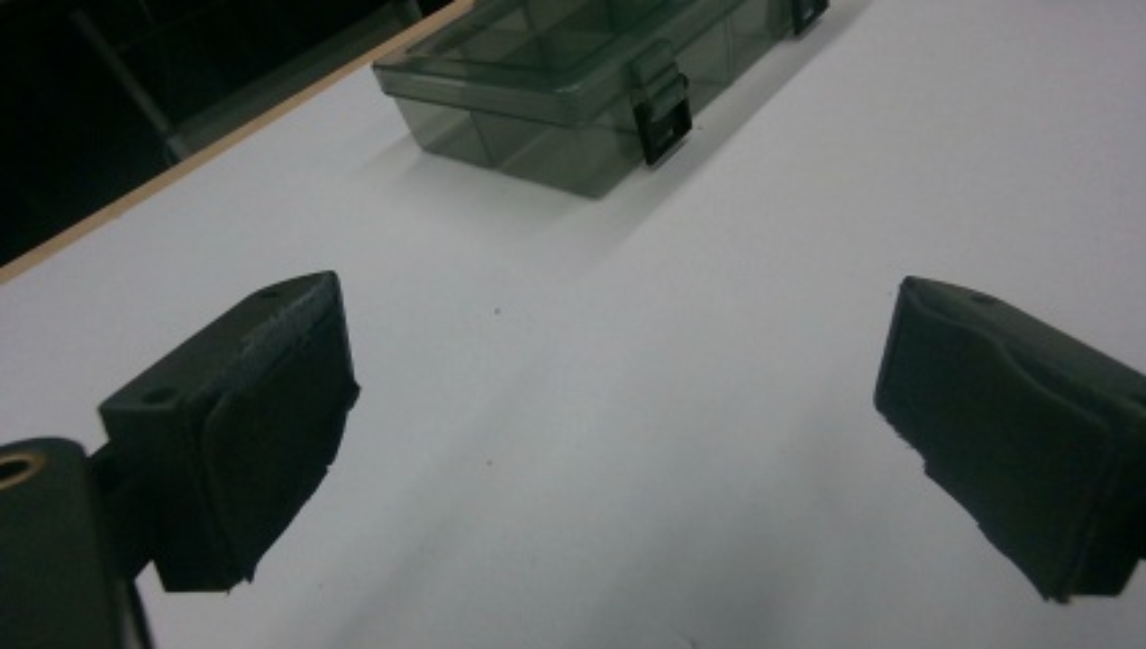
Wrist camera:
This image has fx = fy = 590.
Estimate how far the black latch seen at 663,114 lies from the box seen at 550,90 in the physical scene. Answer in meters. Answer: Approximately 0.046 m
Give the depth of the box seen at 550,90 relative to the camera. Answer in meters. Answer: Approximately 0.202 m
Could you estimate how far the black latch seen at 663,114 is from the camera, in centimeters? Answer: Approximately 22.1 cm
